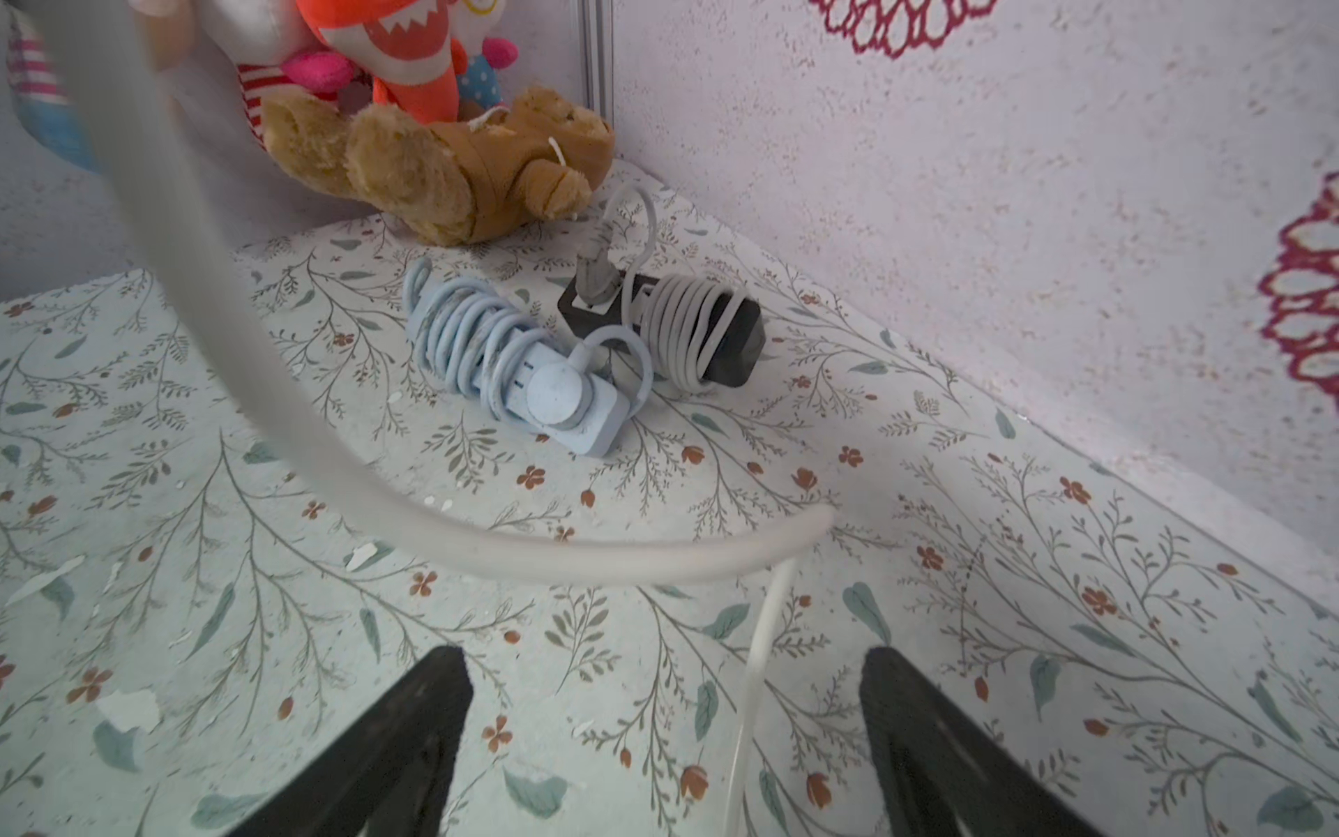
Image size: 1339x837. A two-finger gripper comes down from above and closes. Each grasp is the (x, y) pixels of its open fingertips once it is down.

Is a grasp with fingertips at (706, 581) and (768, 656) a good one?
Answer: No

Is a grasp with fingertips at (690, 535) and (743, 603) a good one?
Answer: Yes

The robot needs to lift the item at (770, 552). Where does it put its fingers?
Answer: [[711, 523], [750, 605]]

